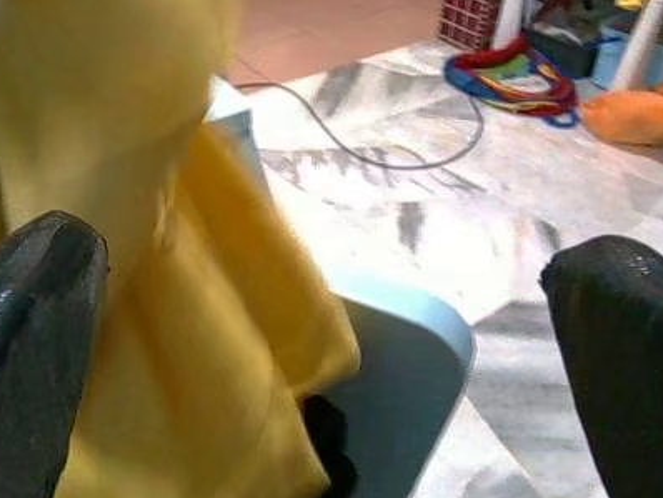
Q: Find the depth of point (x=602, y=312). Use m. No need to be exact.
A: 0.09 m
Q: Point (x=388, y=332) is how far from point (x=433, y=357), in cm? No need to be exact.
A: 3 cm
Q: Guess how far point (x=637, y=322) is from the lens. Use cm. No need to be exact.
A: 8 cm
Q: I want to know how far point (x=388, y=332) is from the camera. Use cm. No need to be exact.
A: 36 cm
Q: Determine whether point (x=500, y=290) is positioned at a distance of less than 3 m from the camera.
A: yes
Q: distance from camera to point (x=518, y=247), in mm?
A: 1337 mm
